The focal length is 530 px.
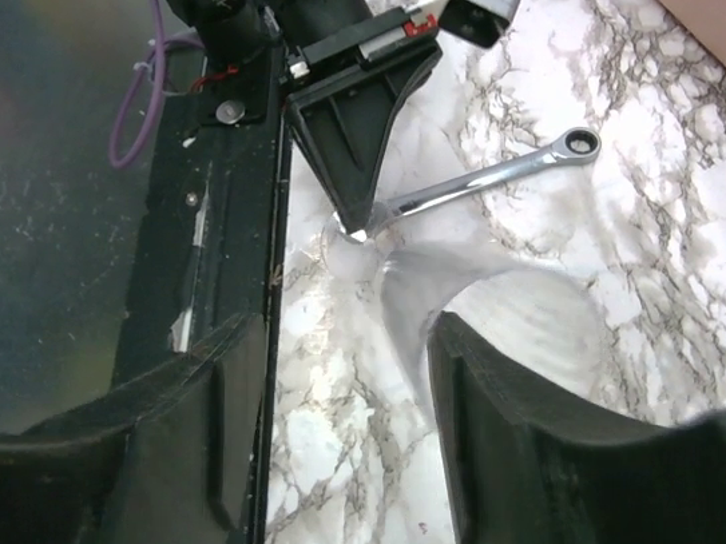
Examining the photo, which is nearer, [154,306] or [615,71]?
[154,306]

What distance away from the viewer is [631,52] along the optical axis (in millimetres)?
479

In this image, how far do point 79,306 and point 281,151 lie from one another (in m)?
0.226

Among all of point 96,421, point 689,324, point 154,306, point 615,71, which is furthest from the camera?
point 615,71

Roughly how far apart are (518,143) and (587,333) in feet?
0.582

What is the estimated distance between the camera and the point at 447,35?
524mm

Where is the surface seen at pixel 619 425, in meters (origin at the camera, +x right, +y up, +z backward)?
(0.034, -0.020, -0.070)

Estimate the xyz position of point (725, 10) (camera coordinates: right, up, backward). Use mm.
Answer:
(295, 214, -414)

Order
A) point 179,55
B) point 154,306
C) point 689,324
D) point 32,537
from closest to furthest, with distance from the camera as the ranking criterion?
point 32,537
point 689,324
point 154,306
point 179,55

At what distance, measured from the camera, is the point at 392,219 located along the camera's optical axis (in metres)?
0.439

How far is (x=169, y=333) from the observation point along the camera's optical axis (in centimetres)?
43.2

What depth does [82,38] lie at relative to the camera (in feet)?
2.012

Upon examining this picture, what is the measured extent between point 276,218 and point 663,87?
14.36 inches

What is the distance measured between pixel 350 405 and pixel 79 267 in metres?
0.282

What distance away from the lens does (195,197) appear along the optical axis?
1.591 ft

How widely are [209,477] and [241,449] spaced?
0.024 metres

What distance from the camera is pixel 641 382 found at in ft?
1.183

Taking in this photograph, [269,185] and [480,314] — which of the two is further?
[269,185]

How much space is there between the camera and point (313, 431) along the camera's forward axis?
384 millimetres

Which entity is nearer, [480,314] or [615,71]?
[480,314]

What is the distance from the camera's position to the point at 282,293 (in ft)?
1.423

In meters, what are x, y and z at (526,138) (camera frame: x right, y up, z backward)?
(0.144, 0.118, -0.458)

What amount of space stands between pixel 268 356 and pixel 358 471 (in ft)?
0.365
